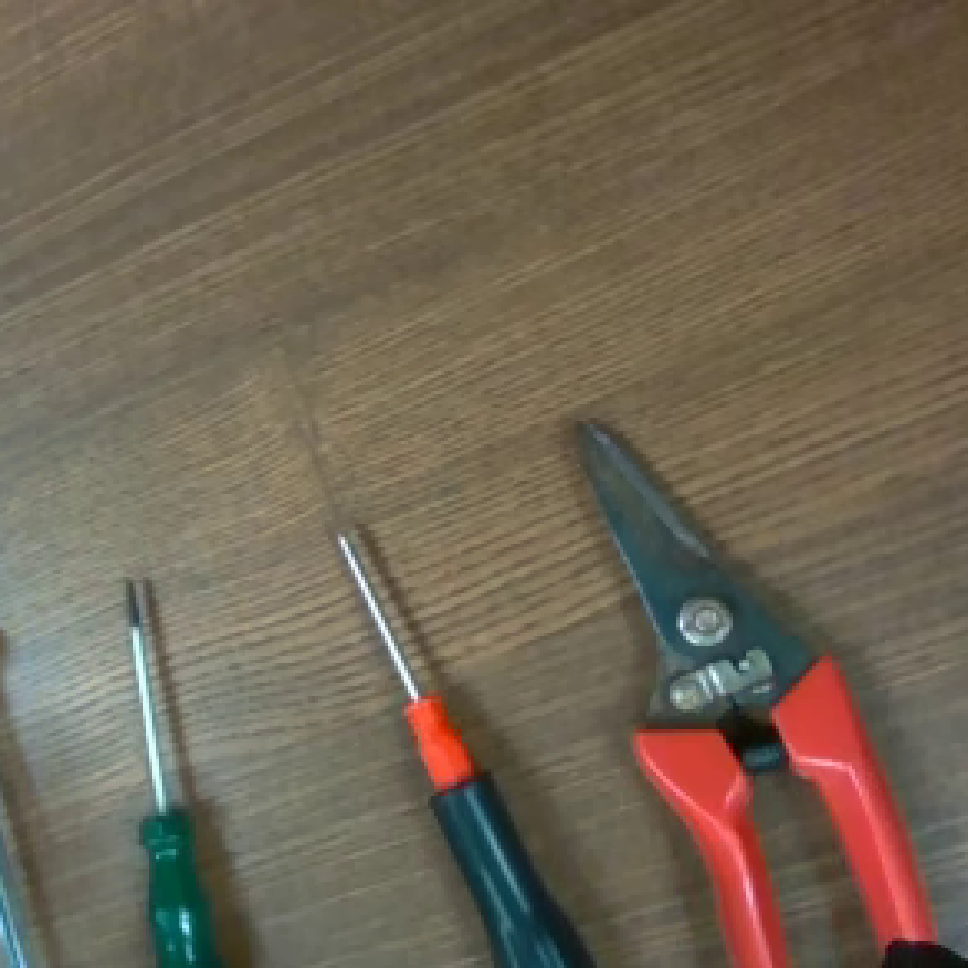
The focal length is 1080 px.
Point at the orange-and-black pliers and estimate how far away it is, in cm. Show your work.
Location: (747, 697)
Endpoints: (650, 782), (856, 709)
Apparent size = √((856 - 650)² + (782 - 709)²) = 219 px
Real size ≈ 5.0 cm
Depth = focal length × real size / apparent size = 1080 × 5.0 / 219 = 24.7 cm
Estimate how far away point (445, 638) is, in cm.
28.6
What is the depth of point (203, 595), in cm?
30.1
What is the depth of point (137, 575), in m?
0.306
